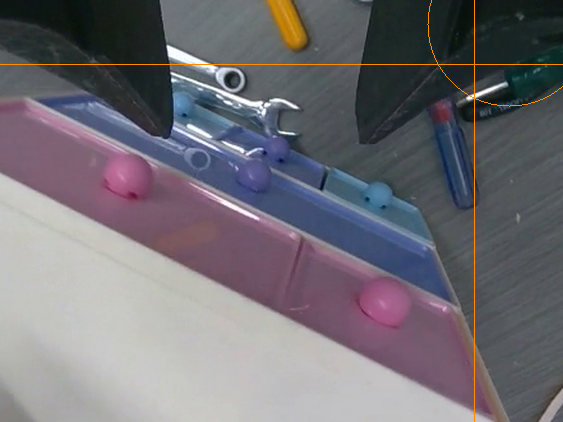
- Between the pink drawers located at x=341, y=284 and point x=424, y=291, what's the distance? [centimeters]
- ~4.9cm
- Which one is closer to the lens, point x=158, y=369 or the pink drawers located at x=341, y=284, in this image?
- point x=158, y=369
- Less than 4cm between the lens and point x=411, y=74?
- nope
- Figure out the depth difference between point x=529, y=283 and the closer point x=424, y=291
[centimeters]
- ~15.7cm
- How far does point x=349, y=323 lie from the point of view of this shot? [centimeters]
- ~17.5cm
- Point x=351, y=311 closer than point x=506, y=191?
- yep
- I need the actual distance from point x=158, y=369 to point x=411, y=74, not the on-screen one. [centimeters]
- ~12.9cm
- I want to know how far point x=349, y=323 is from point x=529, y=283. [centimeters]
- ~26.8cm
